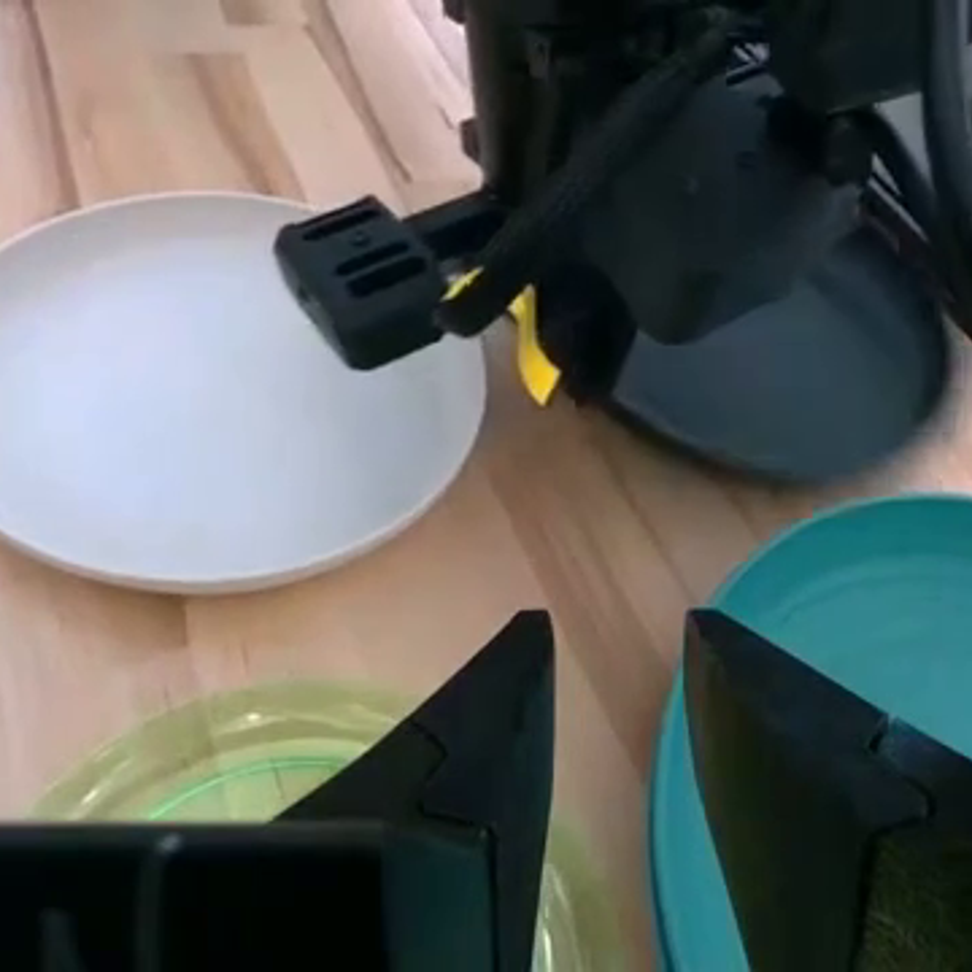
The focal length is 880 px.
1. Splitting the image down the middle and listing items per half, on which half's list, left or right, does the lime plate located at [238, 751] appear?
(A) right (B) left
(B)
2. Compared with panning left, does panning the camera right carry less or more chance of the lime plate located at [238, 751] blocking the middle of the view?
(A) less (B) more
(A)
